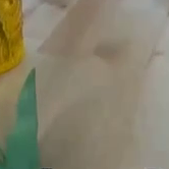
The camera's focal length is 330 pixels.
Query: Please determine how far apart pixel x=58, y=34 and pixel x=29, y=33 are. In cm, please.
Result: 3 centimeters.
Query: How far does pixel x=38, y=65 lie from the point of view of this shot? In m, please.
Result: 0.25 meters.
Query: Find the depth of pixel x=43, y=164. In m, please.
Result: 0.17 meters.
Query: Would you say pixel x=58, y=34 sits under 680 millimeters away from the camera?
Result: Yes.
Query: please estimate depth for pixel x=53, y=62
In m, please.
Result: 0.26 meters.
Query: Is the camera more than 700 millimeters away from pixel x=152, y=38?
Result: No.
